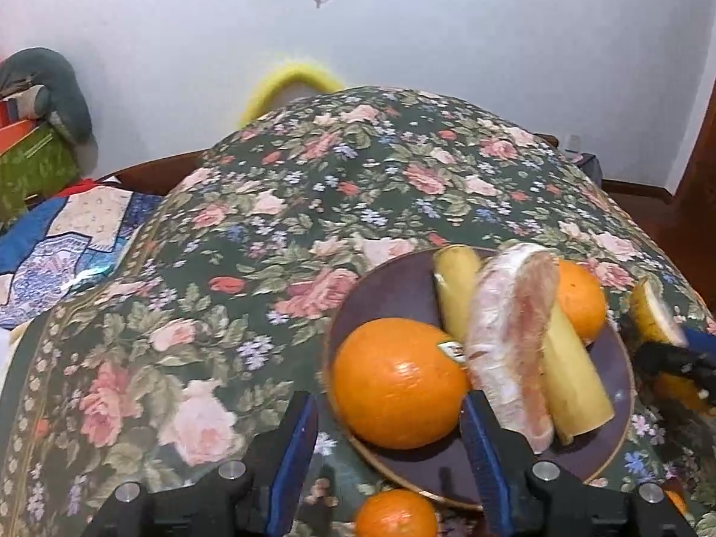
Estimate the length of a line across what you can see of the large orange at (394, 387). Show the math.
Actual span ~ 6.1 cm
Opposite edges: (374, 445), (419, 321)
Span in pixels = sqrt((419 - 374)**2 + (445 - 321)**2) = 132 px
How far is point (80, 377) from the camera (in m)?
0.18
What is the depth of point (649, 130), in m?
1.47
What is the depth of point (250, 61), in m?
1.03
